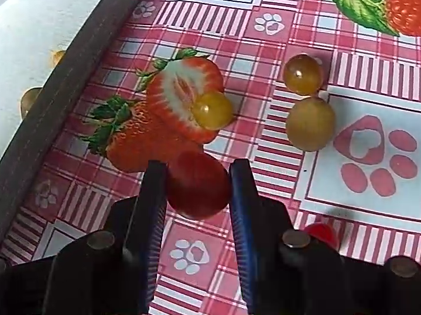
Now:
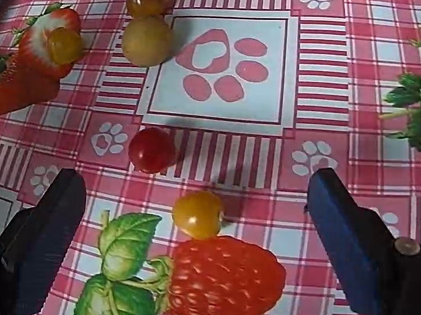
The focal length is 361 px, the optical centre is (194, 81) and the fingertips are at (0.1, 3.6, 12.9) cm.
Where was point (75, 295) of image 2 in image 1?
out of view
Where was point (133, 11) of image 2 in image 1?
[292, 83]
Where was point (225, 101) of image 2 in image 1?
[379, 195]
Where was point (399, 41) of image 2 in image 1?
out of view
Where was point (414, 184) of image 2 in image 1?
out of view
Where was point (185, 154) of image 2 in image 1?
[341, 245]
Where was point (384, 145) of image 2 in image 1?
out of view
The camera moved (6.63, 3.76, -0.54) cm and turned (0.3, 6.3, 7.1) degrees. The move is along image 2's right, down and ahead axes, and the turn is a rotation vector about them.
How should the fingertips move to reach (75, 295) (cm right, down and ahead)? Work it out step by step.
Same point in image 1: out of view, so can't triangulate
Depth ≈ 13.4 cm
Right of the camera ≈ -5.3 cm
Down from the camera ≈ 9.6 cm
Offset = (right, down, depth) - fingertips = (-5.3, 9.6, 13.4) - (0.1, 3.6, 12.9) = (-5.4, 6.0, 0.5) cm
If I closed now, would that point be between the fingertips? no
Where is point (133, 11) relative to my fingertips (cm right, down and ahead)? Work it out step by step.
Same point in image 1: (292, 83)
Lens distortion: small
Without the rotation = (292, 83) rotated by (-0.3, -6.3, -7.1) degrees = (250, 75)
Parallax in x = 250 - 133 = 117 px
Pixels from centre = 250 - 194 = 56 px
Depth = (focal length * move right - pixels from centre * move ahead) / parallax = (361 * 6.63 - 56 * (-0.54)) / 117 = (2393.43 - (-30.24)) / 117 = 2423.67 / 117 = 20.7 cm
Right of the camera = (x - centre x) * depth / focal length = (133 - 194) * 20.7 / 361 = -3.5 cm
Down from the camera = (y - centre y) * depth / focal length = (11 - 81) * 20.7 / 361 = -4.0 cm
Offset = (right, down, depth) - fingertips = (-3.5, -4.0, 20.7) - (0.1, 3.6, 12.9) = (-3.6, -7.6, 7.8) cm
If I closed now, would that point be between the fingertips? no
